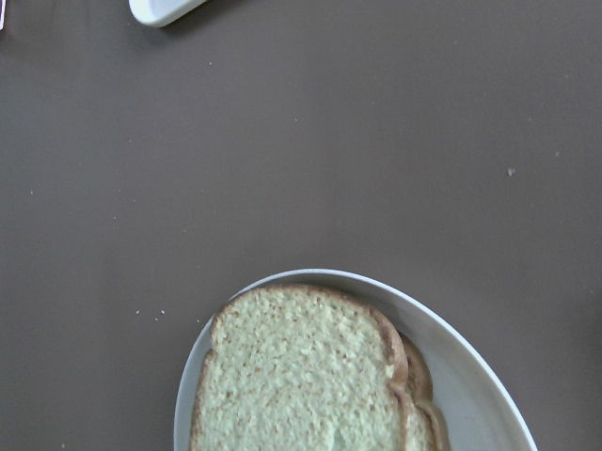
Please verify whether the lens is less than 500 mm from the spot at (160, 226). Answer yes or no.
Yes.
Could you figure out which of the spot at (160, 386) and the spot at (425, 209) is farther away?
The spot at (160, 386).
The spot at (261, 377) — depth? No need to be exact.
Roughly 213 mm.
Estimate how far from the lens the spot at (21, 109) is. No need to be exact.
Roughly 456 mm.
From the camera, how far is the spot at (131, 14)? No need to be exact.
Roughly 362 mm.
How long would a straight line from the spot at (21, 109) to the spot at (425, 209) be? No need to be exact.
Roughly 443 mm.
